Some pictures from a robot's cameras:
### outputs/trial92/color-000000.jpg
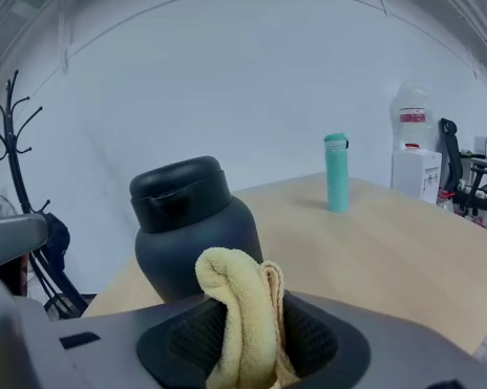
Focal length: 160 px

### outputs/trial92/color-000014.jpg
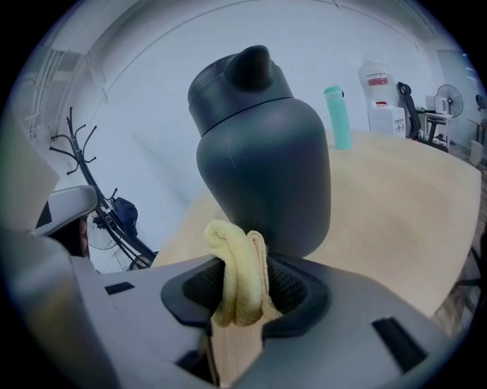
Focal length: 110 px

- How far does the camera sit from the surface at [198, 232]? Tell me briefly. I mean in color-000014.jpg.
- About 30.3 centimeters.
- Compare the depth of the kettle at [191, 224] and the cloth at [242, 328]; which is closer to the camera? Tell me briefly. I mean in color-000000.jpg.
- The cloth is closer to the camera.
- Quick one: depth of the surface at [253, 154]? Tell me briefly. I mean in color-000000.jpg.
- The camera is 97.9 centimeters from the surface at [253, 154].
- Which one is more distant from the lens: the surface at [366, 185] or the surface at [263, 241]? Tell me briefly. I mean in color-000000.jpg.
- The surface at [366, 185] is deeper.
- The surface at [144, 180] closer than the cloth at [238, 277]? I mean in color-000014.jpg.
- Nope.
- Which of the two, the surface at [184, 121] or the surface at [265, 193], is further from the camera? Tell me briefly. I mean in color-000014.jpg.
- That would be the surface at [184, 121].
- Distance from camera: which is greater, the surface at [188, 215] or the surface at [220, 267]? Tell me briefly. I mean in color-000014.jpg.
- The surface at [188, 215].
